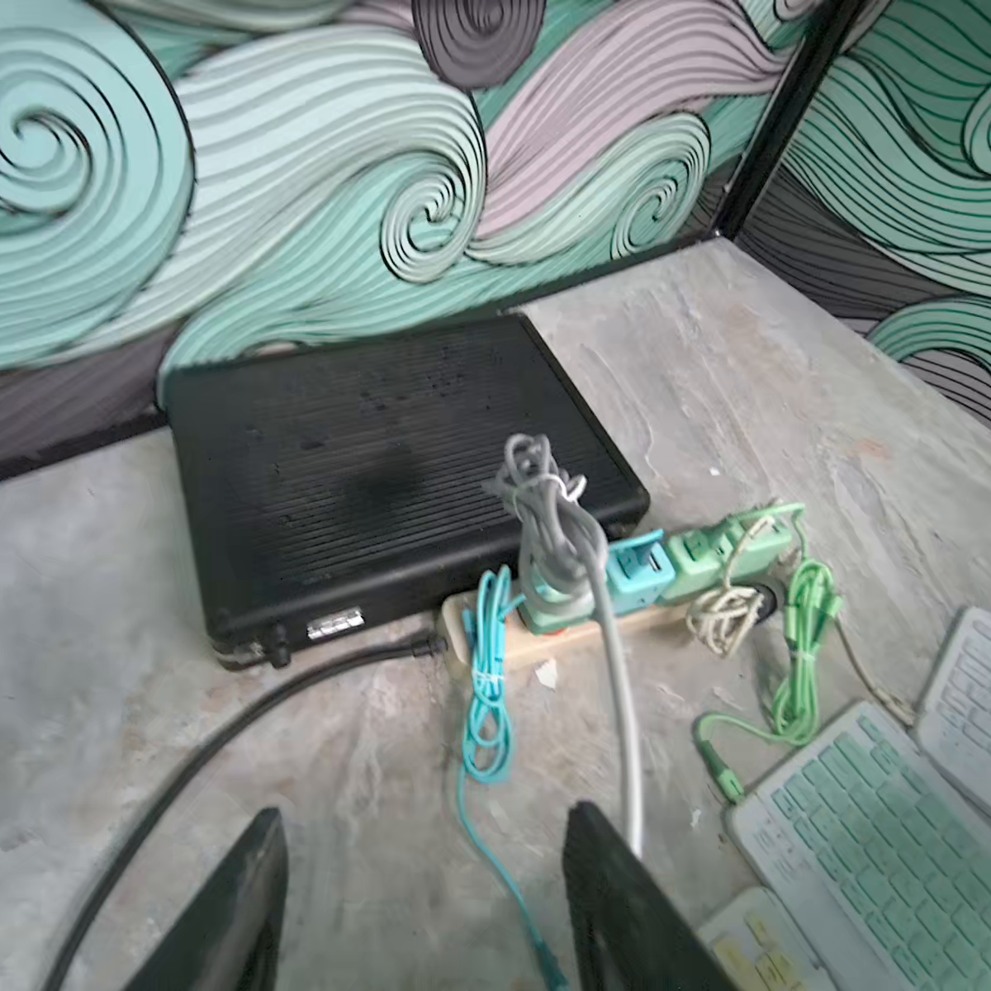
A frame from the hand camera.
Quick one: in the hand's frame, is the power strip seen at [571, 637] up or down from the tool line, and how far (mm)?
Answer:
down: 146 mm
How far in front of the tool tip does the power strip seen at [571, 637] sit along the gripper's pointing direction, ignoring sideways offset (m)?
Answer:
0.222 m
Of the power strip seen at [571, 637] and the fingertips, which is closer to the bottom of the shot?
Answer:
the fingertips
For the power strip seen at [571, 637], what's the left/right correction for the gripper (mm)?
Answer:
right: 94 mm
